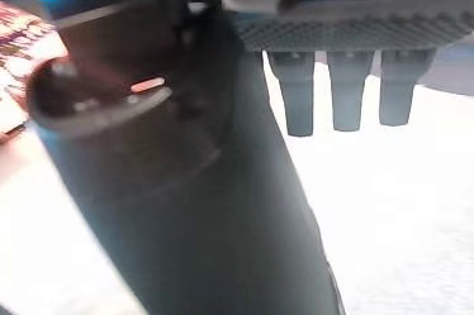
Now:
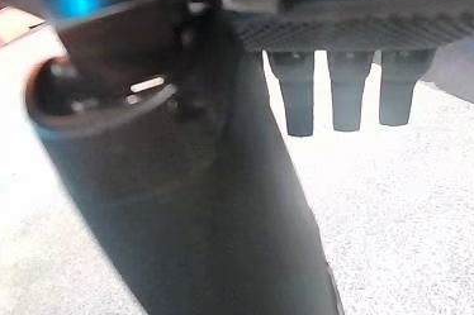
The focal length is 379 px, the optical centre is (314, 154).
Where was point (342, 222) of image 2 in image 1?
[447, 254]
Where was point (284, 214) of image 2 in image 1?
on the gripper
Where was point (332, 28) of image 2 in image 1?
on the gripper
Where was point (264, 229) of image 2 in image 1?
on the gripper
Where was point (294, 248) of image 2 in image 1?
on the gripper
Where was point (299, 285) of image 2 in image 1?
on the gripper
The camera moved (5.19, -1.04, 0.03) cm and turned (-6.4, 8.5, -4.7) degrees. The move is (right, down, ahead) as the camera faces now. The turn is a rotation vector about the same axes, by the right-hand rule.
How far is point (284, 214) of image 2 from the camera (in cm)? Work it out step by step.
In image 1: it moves with the camera, so can't triangulate
Depth by eye ≈ 6.5 cm
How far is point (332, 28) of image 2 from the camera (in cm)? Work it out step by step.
In image 1: it moves with the camera, so can't triangulate
Depth by eye ≈ 6.4 cm
